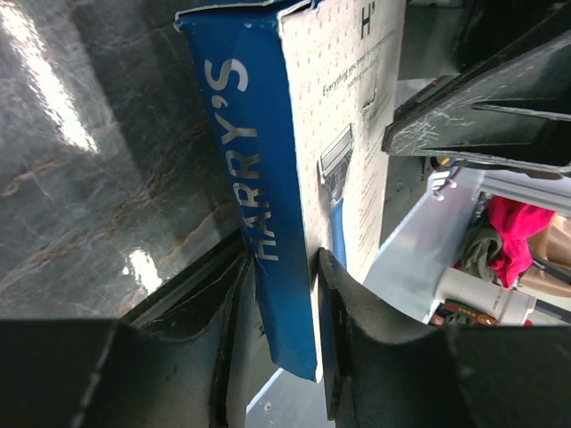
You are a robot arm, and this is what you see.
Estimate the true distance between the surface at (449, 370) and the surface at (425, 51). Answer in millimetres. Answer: ~205 mm
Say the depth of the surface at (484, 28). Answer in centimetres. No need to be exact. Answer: ~19 cm
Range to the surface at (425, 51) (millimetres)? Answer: ~196 mm
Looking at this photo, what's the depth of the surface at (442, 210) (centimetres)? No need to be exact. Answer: ~53 cm
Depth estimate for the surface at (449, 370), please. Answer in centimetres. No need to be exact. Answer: ~3 cm
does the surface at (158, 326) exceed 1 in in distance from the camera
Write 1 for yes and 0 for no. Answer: 1
